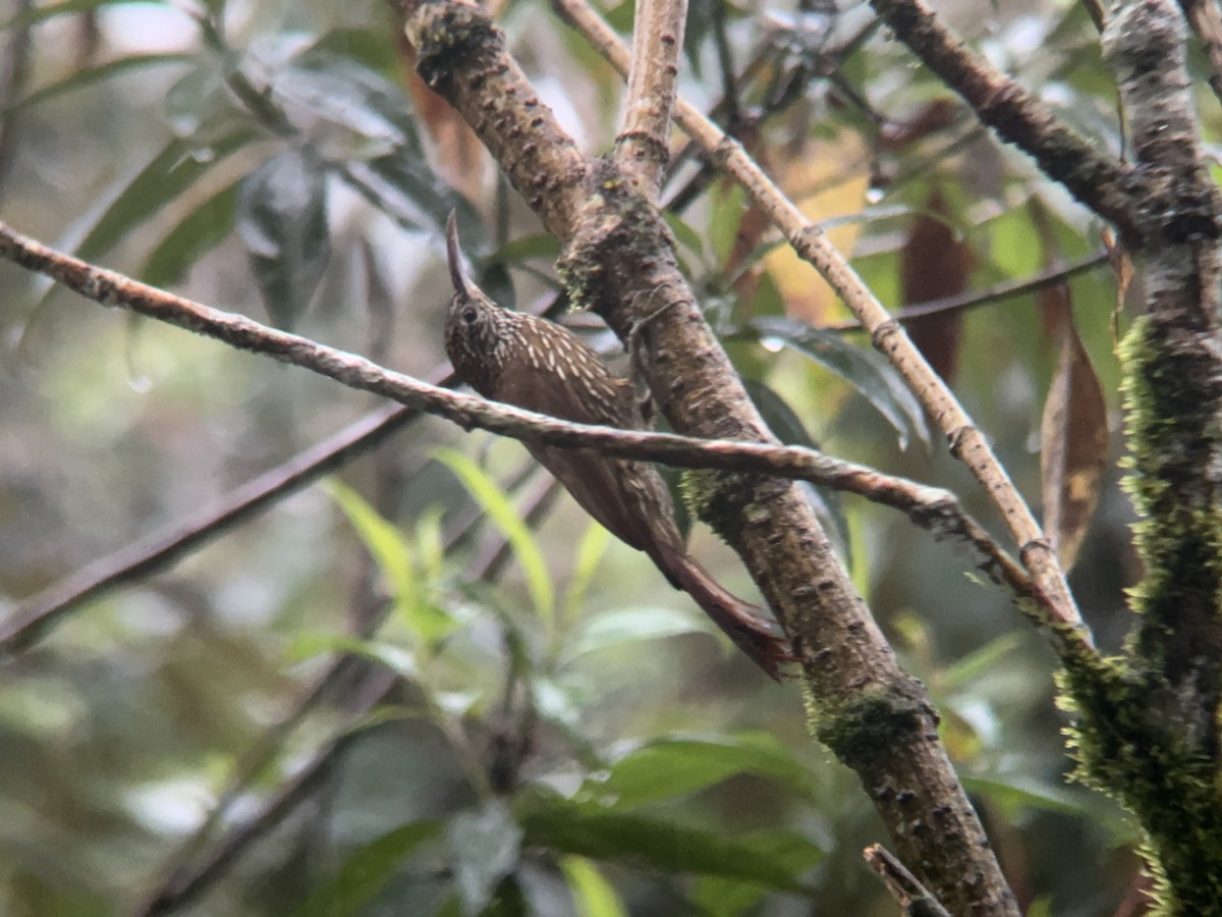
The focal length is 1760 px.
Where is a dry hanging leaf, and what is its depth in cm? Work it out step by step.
Pixel: (1071, 436)
Edge pixels: (1067, 287), (1069, 567)
Apparent span = √((1069 - 1067)² + (567 - 287)²) = 280 px
True span ≈ 8.4 cm
Depth = focal length × true span / apparent span = 1760 × 8.4 / 280 = 52.8 cm
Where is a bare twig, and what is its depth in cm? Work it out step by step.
Pixel: (986, 293)
Edge pixels: (820, 328), (1106, 262)
Apparent span = √((1106 - 820)² + (328 - 262)²) = 294 px
True span ≈ 10.4 cm
Depth = focal length × true span / apparent span = 1760 × 10.4 / 294 = 62.3 cm
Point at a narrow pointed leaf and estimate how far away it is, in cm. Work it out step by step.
Pixel: (667, 843)
Edge pixels: (520, 820), (814, 864)
Apparent span = √((814 - 520)² + (864 - 820)²) = 297 px
True span ≈ 10.8 cm
Depth = focal length × true span / apparent span = 1760 × 10.8 / 297 = 64.0 cm
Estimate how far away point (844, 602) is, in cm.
43.9
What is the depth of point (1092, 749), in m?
0.425
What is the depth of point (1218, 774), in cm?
41.3
